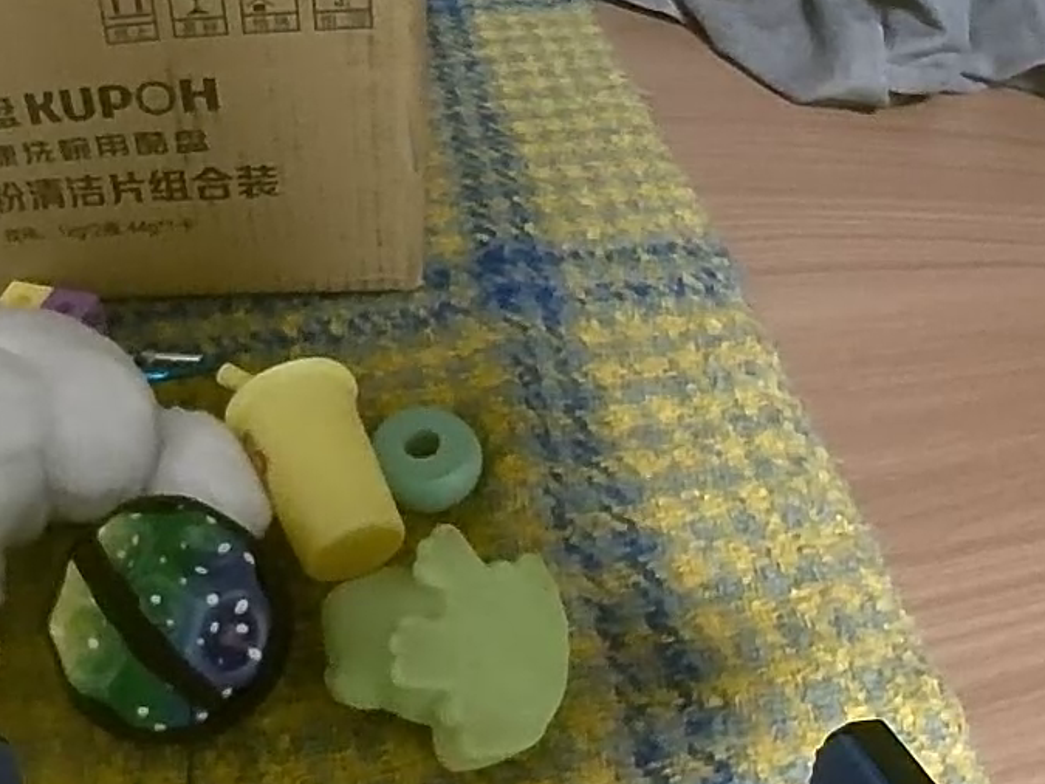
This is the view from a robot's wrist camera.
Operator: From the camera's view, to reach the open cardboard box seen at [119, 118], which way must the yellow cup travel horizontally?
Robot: left
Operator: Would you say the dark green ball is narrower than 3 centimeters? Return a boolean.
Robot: false
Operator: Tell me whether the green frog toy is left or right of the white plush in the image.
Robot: right
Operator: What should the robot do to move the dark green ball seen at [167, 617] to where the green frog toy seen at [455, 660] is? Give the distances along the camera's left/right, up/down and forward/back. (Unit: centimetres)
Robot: right 6.4 centimeters; down 1.2 centimeters; forward 1.4 centimeters
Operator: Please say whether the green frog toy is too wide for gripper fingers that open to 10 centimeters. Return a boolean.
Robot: false
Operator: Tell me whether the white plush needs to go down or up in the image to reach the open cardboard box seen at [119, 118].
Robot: up
